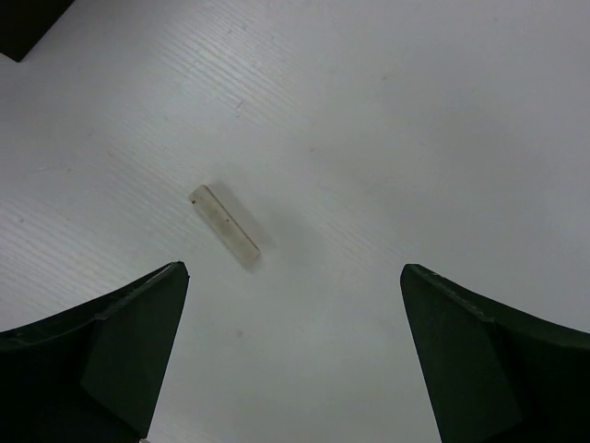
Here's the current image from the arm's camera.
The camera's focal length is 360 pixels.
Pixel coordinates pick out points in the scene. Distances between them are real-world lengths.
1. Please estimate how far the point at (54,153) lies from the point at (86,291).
8.7 centimeters.
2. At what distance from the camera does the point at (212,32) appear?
22.7 centimeters.
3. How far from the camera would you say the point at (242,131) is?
23.2 centimeters.
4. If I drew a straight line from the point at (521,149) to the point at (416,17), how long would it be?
11.7 centimeters.
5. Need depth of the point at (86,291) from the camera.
22.6 centimeters.
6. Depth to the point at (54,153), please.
22.0 centimeters.
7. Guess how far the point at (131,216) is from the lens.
22.7 centimeters.
